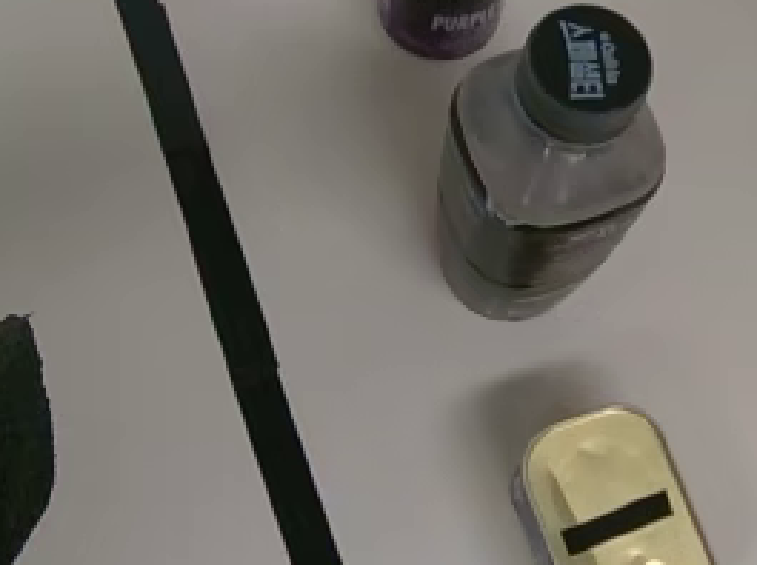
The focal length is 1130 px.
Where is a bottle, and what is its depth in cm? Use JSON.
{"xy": [549, 169], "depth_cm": 35.7}
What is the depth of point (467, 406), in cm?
46.4
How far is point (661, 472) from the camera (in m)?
0.418
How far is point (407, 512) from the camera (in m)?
0.445
